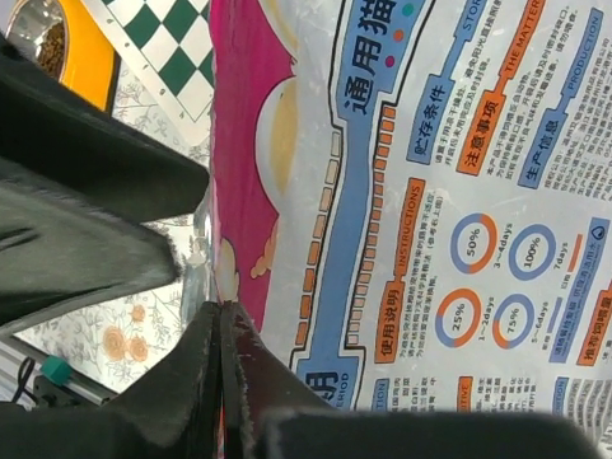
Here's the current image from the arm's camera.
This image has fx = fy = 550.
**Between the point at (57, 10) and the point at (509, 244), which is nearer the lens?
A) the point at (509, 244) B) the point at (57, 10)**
A

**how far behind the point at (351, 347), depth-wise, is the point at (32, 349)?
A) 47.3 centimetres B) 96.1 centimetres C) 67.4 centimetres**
A

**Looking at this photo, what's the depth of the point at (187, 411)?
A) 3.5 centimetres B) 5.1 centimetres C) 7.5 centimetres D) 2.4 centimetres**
C

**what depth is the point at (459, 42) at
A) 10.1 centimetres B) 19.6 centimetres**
B

